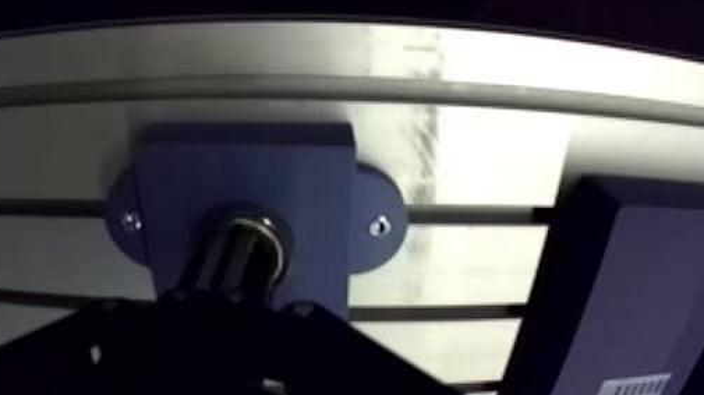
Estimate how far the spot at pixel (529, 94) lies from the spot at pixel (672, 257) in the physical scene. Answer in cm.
Close to 11.3 cm.
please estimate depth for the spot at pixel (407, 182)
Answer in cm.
Approximately 20.6 cm.
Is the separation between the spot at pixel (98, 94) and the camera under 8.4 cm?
no
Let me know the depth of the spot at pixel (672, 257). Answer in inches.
Roughly 8.8 in.
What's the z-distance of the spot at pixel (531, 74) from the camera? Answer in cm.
The camera is 19.0 cm from the spot at pixel (531, 74).
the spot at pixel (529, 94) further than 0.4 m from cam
no
